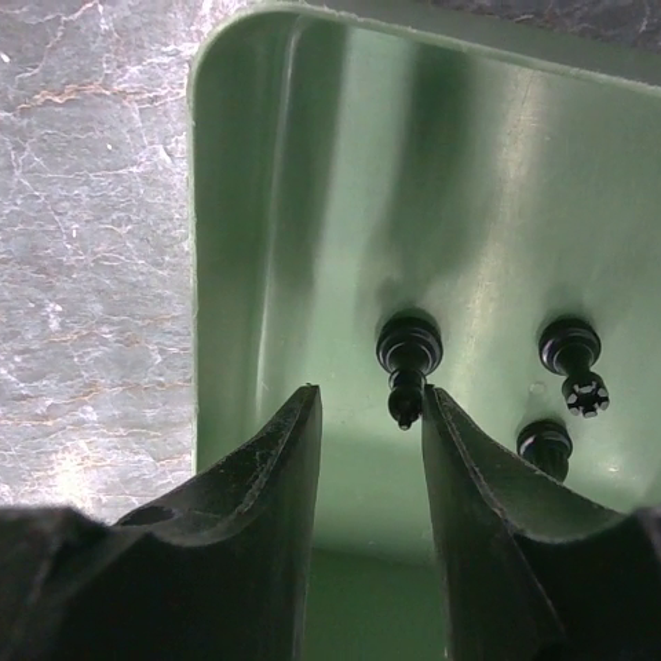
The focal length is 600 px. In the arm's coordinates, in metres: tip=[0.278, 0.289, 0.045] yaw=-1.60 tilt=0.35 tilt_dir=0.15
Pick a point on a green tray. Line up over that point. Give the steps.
Green tray: at (652, 207)
Going straight down, the gripper lands at: (377, 345)
Gap right in the image ≈ 0.071 m
Gap up in the image ≈ 0.041 m
Image right, in the arm's axes = (cos(yaw), sin(yaw)) = (cos(-1.60), sin(-1.60)) = (-0.029, -1.000)
Image up, in the arm's axes = (-sin(yaw), cos(yaw)) = (1.000, -0.029)
Move = gap right · image right + gap up · image up = 0.071 · (-0.029, -1.000) + 0.041 · (1.000, -0.029) = (0.039, -0.072) m
Target = tip + move = (0.278, 0.289) + (0.039, -0.072) = (0.317, 0.217) m
Length of the move = √(0.039² + (-0.072)²) = 0.082 m
Lined up already (within 0.02 m)? 0.082 ≥ 0.02, so no
